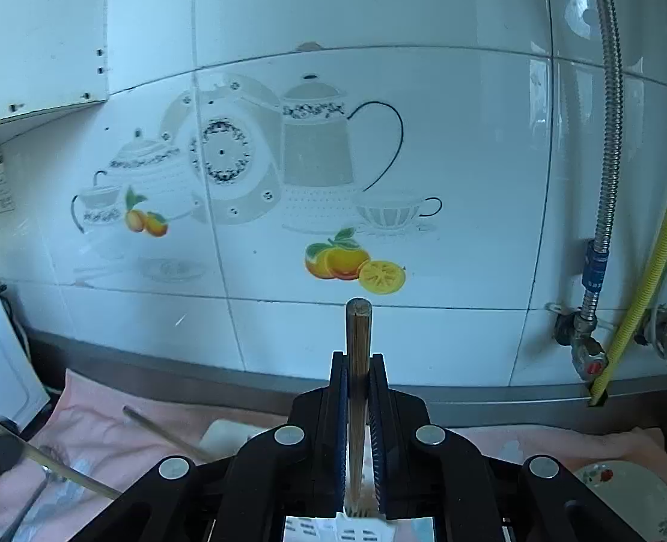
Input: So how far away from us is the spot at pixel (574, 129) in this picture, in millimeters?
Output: 259 mm
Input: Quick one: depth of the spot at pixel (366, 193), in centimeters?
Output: 32.7 cm
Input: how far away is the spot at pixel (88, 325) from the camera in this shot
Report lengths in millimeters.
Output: 499 mm
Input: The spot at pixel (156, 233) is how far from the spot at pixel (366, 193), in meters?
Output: 0.243 m
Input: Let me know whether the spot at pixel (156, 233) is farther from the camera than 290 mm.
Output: yes
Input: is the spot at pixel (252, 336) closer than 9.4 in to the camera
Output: no
